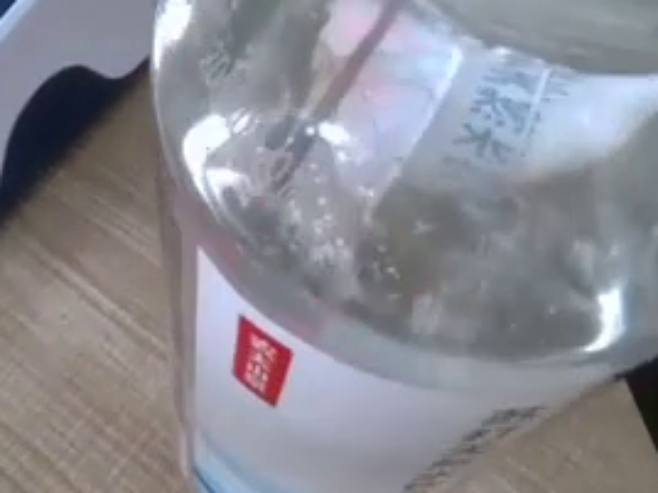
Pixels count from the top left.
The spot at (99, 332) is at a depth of 0.219 m.
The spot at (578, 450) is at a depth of 0.227 m.
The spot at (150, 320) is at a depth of 0.223 m.
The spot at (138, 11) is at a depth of 0.243 m.
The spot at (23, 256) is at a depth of 0.225 m.
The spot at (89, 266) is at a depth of 0.228 m.
